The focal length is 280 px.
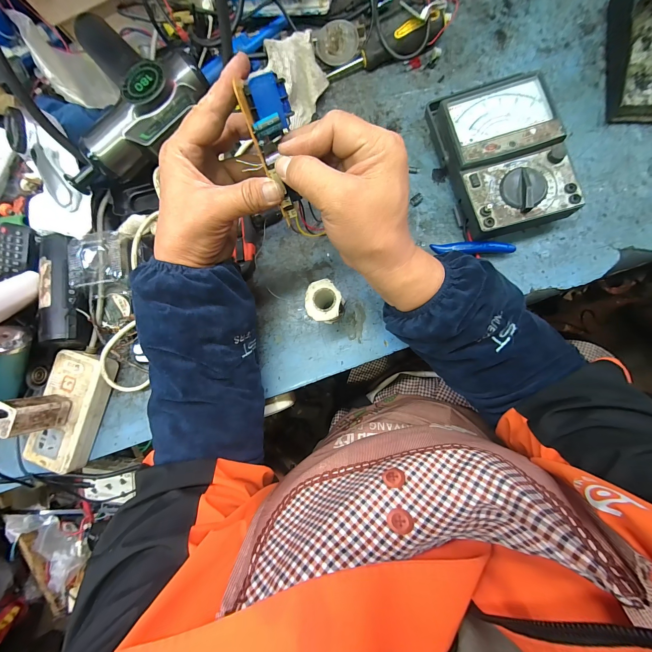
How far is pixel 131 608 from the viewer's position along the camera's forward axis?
17.6 centimetres

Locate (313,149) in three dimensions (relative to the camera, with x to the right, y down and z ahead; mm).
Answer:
(-9, -129, 205)

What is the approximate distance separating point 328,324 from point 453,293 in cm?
16.3

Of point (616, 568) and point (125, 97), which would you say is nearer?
point (616, 568)

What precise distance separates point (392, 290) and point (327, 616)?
8.14 inches

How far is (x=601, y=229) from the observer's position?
323mm

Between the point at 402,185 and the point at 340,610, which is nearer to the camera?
the point at 340,610

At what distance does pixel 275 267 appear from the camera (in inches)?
14.94

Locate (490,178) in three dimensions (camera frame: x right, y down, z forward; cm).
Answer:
(18.2, -16.4, 31.1)

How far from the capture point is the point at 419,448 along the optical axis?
23.7 cm

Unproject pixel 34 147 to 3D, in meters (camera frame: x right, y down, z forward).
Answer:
(-0.384, -0.235, 0.370)

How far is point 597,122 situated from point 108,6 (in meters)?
0.67

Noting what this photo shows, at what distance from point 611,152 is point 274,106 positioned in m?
0.40

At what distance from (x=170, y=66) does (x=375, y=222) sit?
326 mm

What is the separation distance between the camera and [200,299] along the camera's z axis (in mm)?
256

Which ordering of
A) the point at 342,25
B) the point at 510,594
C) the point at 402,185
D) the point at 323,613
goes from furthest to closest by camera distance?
the point at 342,25
the point at 402,185
the point at 510,594
the point at 323,613

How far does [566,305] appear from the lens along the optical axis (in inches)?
41.20

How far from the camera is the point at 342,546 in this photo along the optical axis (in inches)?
6.95

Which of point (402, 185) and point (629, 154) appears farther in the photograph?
point (629, 154)

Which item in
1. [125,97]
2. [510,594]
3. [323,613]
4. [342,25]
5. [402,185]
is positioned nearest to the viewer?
[323,613]

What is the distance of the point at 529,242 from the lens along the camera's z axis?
336mm

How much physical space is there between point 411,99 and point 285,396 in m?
0.44

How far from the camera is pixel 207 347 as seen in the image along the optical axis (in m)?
0.27
